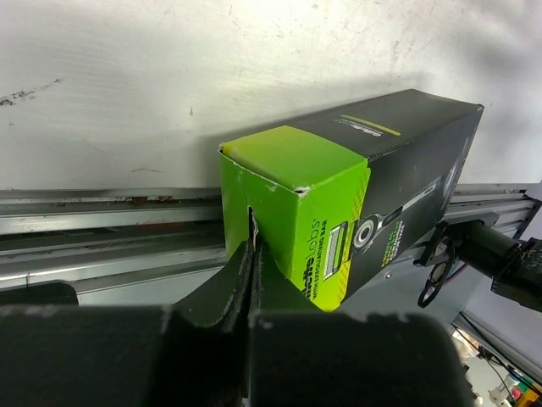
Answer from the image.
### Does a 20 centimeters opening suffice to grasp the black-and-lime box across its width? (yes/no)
Yes.

